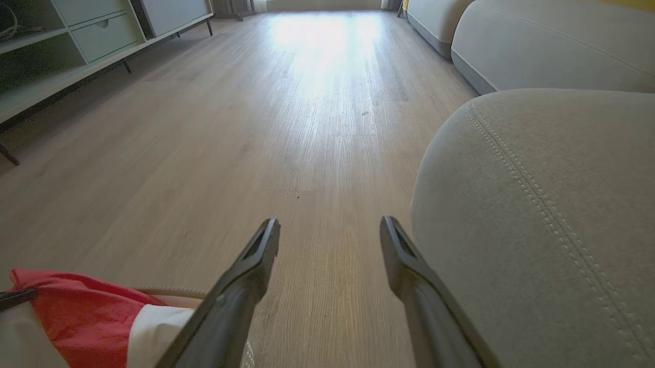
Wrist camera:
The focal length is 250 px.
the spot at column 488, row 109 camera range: 12.0 in
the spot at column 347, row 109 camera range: 42.2 in
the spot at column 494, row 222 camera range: 9.3 in
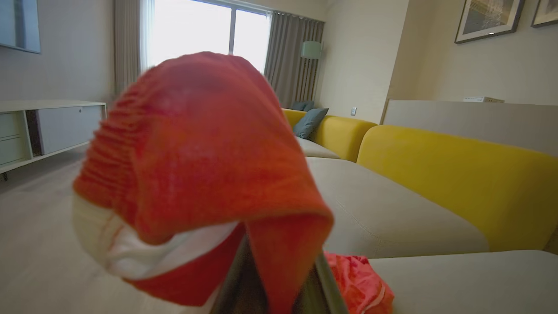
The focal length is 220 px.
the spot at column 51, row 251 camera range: 34.8 in
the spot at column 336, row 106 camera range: 116.1 in
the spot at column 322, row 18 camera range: 143.7 in
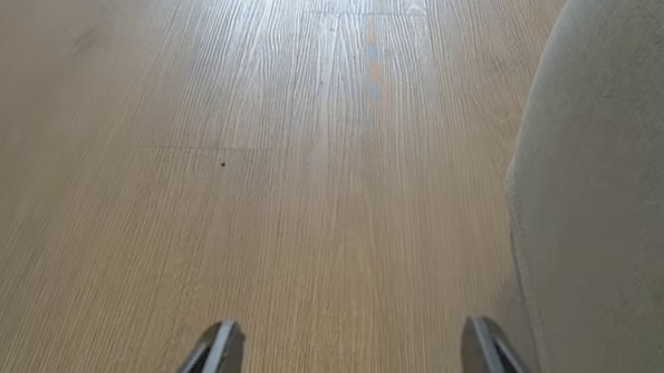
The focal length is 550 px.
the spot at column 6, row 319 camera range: 18.5 in
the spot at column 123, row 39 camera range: 30.7 in
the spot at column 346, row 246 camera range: 20.5 in
